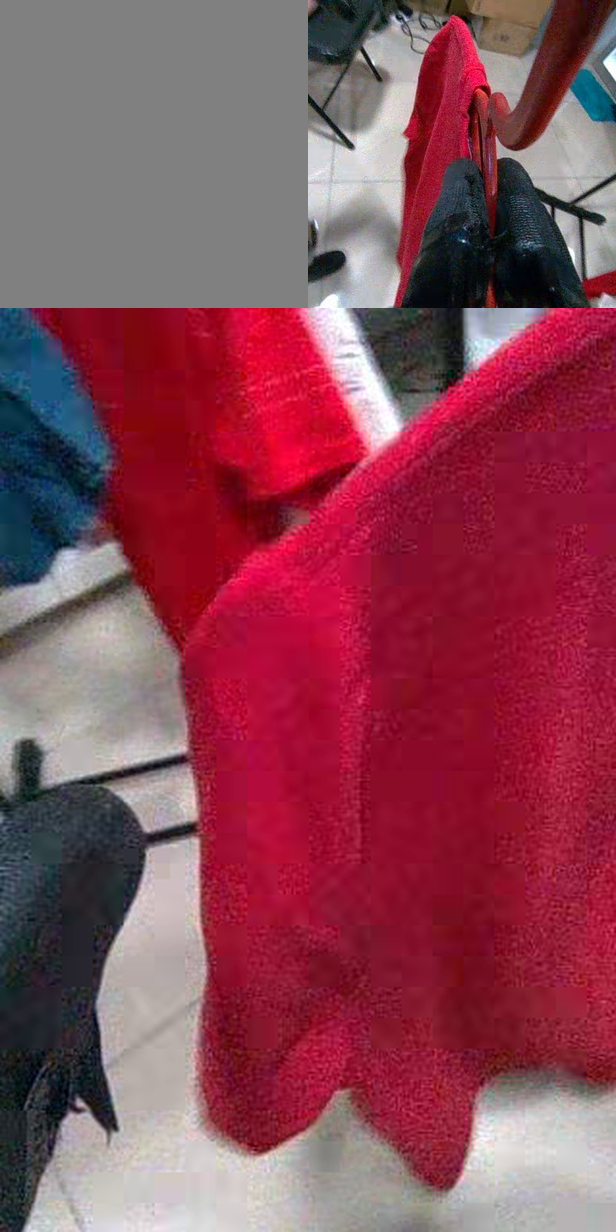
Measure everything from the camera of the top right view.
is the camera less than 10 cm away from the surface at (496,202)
yes

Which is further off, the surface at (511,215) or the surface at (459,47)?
the surface at (459,47)

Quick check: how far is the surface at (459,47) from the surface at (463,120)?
about 6.8 cm

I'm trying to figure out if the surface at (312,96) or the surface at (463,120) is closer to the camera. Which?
the surface at (463,120)

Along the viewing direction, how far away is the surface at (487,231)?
about 6.1 cm

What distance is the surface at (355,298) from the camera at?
about 70.6 cm

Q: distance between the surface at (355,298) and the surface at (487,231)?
about 80.2 cm

